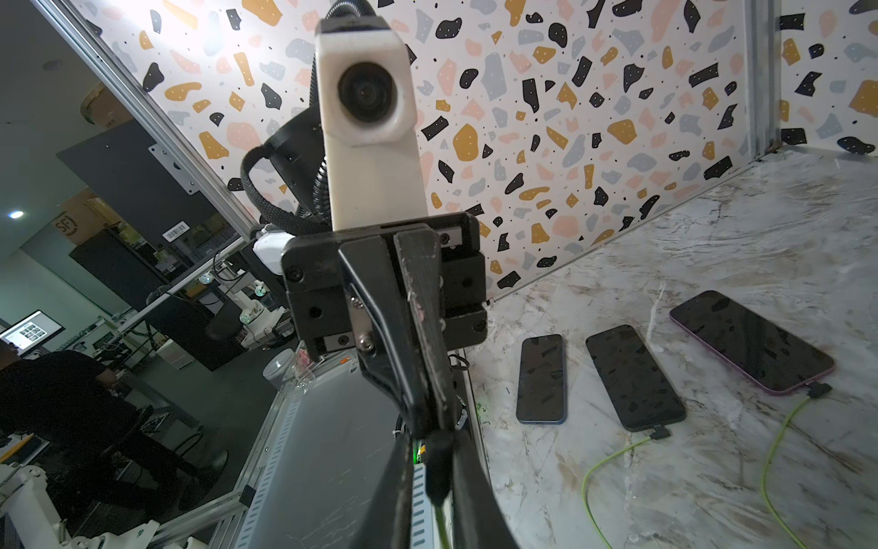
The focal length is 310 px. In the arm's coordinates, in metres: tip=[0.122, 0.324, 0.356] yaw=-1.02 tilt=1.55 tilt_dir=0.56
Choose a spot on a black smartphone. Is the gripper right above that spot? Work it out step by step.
Black smartphone: pixel (647, 405)
Going straight down, the gripper lands at: (434, 448)
Gap right in the picture ≈ 0.130 m
Gap up in the picture ≈ 0.209 m
Picture right, in the arm's axes = (cos(yaw), sin(yaw)) = (cos(-1.02), sin(-1.02)) = (0.523, -0.852)
Picture up, in the arm's axes = (-sin(yaw), cos(yaw)) = (0.852, 0.523)
Move = gap right × picture right + gap up × picture up = 0.130 × (0.523, -0.852) + 0.209 × (0.852, 0.523) = (0.246, -0.001) m
New position = tip + move = (0.122, 0.324) + (0.246, -0.001) = (0.368, 0.323) m
Length of the move = √(0.246² + (-0.001)²) = 0.246 m
Lined up (within 0.02 m)? 0.246 ≥ 0.02, so no
